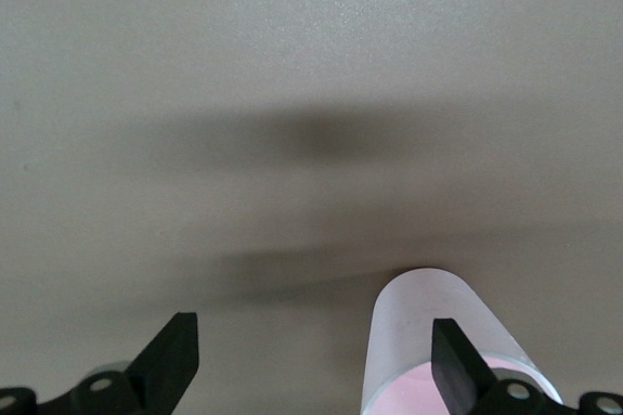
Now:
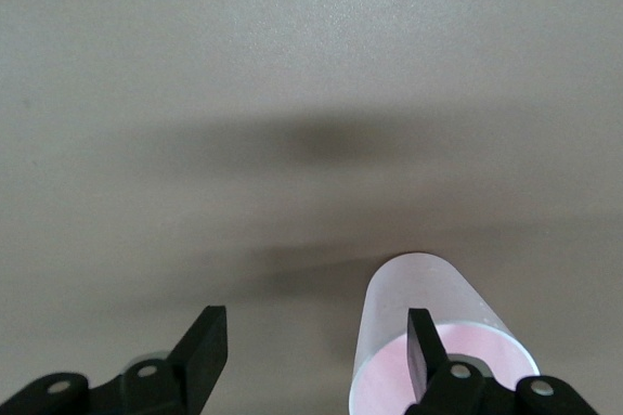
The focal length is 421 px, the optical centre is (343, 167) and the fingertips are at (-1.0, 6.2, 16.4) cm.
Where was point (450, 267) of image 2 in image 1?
[464, 285]
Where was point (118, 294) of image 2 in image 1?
[109, 300]
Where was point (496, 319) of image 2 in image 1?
[513, 343]
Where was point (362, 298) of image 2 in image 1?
[369, 317]
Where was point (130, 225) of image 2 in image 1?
[124, 229]
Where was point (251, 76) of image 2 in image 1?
[257, 77]
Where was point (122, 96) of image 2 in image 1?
[119, 98]
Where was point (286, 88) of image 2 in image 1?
[294, 90]
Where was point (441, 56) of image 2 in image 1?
[459, 58]
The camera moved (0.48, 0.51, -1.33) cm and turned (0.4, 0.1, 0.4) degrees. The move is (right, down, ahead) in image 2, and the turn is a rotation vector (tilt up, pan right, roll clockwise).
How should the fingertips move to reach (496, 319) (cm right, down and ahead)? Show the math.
Same point in image 1: (513, 343)
Lens distortion: small
With the camera's turn undone = (513, 343) rotated by (-0.4, -0.1, -0.4) degrees = (514, 345)
Shift in y = 345 - 319 = 26 px
Pixels from centre = 345 - 167 = 178 px
Depth = (focal length * move down - pixels from centre * move ahead) / shift = (421 * 0.51 - 178 * (-1.33)) / 26 = (214.71 - (-236.74)) / 26 = 451.45 / 26 = 17.4 cm
Right of the camera = (x - centre x) * depth / focal length = (496 - 343) * 17.4 / 421 = 6.3 cm
Down from the camera = (y - centre y) * depth / focal length = (319 - 167) * 17.4 / 421 = 6.3 cm
Offset = (right, down, depth) - fingertips = (6.3, 6.3, 17.4) - (-1.0, 6.2, 16.4) = (7.3, 0.1, 1.0) cm
Between the fingers? no
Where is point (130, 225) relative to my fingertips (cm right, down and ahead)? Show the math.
Same point in image 1: (124, 229)
Lens distortion: small
With the camera's turn undone = (124, 229) rotated by (-0.4, -0.1, -0.4) degrees = (123, 234)
Shift in y = 234 - 225 = 9 px, too small to triangulate
Depth: about 23.2 cm
Right of the camera = (x - centre x) * depth / focal length = (130 - 343) * 23.2 / 421 = -11.7 cm
Down from the camera = (y - centre y) * depth / focal length = (225 - 167) * 23.2 / 421 = 3.2 cm
Offset = (right, down, depth) - fingertips = (-11.7, 3.2, 23.2) - (-1.0, 6.2, 16.4) = (-10.7, -3.0, 6.8) cm
Between the fingers? no
